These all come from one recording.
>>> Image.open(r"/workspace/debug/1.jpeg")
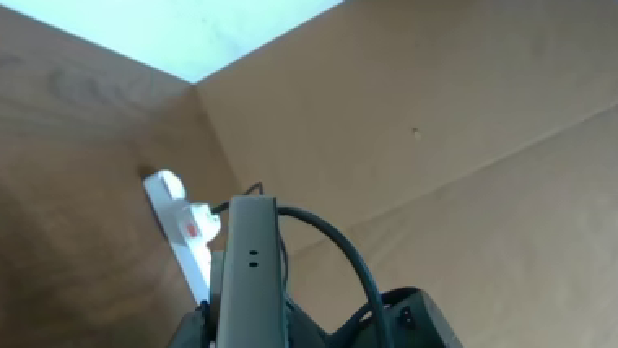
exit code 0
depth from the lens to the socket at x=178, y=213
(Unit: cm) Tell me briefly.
64.8 centimetres or so.
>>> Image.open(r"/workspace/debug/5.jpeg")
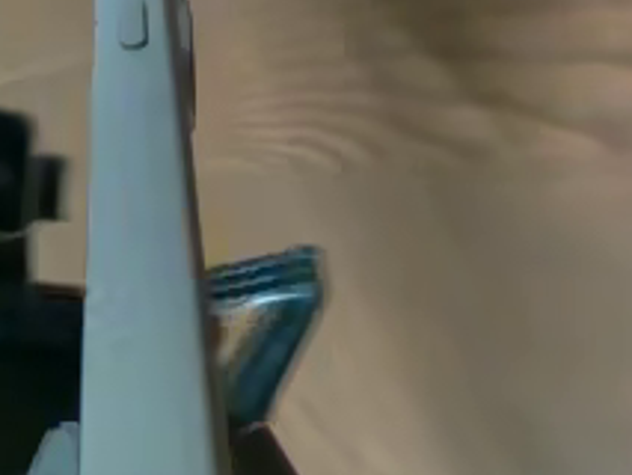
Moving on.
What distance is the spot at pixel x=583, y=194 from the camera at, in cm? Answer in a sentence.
It's 27.4 centimetres away.
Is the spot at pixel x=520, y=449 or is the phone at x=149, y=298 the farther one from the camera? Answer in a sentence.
The spot at pixel x=520, y=449 is farther.
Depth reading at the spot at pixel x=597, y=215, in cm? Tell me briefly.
Around 27.0 centimetres.
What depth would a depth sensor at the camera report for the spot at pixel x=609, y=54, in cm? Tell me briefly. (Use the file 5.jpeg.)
Roughly 23.9 centimetres from the viewpoint.
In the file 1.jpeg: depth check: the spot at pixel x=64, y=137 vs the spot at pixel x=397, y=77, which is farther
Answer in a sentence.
The spot at pixel x=397, y=77 is deeper.
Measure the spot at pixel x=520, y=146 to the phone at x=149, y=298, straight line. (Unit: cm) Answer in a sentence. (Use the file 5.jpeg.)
It comes to 22.7 centimetres.
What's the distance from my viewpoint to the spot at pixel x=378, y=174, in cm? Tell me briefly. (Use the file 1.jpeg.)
Estimated at 103.6 centimetres.
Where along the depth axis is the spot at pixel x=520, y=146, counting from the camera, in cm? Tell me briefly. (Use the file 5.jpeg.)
Roughly 29.5 centimetres.
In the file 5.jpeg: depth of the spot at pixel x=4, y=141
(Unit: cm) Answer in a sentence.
It's 29.1 centimetres away.
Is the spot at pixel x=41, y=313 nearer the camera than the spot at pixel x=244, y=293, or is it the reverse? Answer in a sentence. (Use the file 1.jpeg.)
The spot at pixel x=244, y=293 is closer to the camera.
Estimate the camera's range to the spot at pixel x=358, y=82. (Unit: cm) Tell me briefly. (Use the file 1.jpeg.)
Somewhere near 104.0 centimetres.
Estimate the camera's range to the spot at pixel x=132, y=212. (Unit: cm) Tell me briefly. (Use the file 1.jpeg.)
Estimated at 60.4 centimetres.
